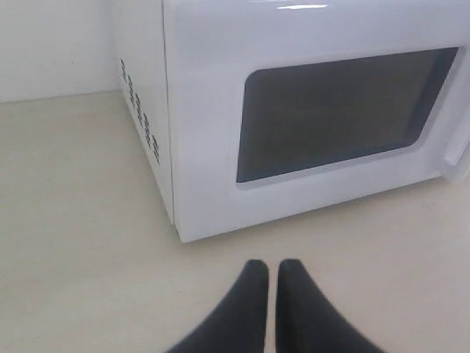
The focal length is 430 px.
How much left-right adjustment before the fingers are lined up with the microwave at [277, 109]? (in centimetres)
Left by 0.3 cm.
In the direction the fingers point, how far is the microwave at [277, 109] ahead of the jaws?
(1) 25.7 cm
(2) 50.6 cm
(1)
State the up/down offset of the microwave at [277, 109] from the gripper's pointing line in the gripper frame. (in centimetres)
Up by 1.0 cm.
